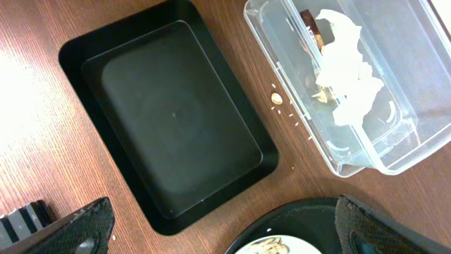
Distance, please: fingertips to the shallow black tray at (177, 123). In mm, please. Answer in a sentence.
From the fingertips, the distance to the shallow black tray at (177, 123) comes to 248 millimetres.
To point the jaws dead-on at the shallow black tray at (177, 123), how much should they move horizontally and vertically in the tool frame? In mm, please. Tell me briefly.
Shift 69 millimetres left and 68 millimetres down.
